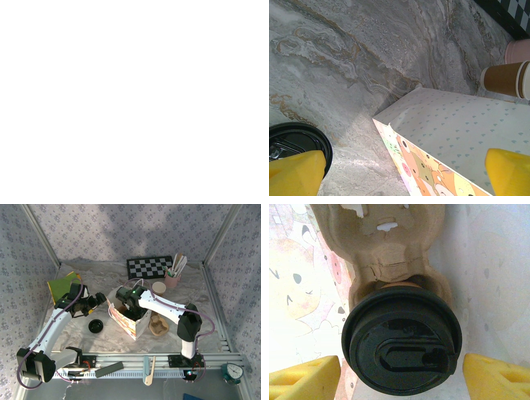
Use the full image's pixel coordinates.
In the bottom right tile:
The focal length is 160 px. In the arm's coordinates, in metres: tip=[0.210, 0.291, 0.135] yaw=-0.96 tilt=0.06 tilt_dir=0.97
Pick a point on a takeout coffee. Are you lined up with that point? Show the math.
Takeout coffee: at (401, 340)
Going straight down, the gripper lands at: (401, 351)
Gap right in the picture ≈ 0.000 m
Gap up in the picture ≈ 0.009 m
Picture right, in the arm's axes = (cos(yaw), sin(yaw)) = (cos(-0.96), sin(-0.96)) = (0.574, -0.819)
Picture up, in the arm's axes = (-sin(yaw), cos(yaw)) = (0.819, 0.574)
Move = gap right × picture right + gap up × picture up = 0.000 × (0.574, -0.819) + 0.009 × (0.819, 0.574) = (0.007, 0.005) m
Target = tip + move = (0.210, 0.291) + (0.007, 0.005) = (0.217, 0.296) m
Length of the move = √(0.007² + 0.005²) = 0.009 m
Lined up (within 0.02 m)? 0.009 < 0.02, so yes
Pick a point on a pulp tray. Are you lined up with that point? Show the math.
Pulp tray: at (391, 253)
Going straight down, the gripper lands at: (401, 351)
Gap right in the picture ≈ -0.009 m
Gap up in the picture ≈ 0.055 m
Picture right, in the arm's axes = (cos(yaw), sin(yaw)) = (cos(-0.96), sin(-0.96)) = (0.574, -0.819)
Picture up, in the arm's axes = (-sin(yaw), cos(yaw)) = (0.819, 0.574)
Move = gap right × picture right + gap up × picture up = -0.009 × (0.574, -0.819) + 0.055 × (0.819, 0.574) = (0.040, 0.039) m
Target = tip + move = (0.210, 0.291) + (0.040, 0.039) = (0.250, 0.330) m
Length of the move = √(0.040² + 0.039²) = 0.056 m
Lined up (within 0.02 m)? 0.056 ≥ 0.02, so no
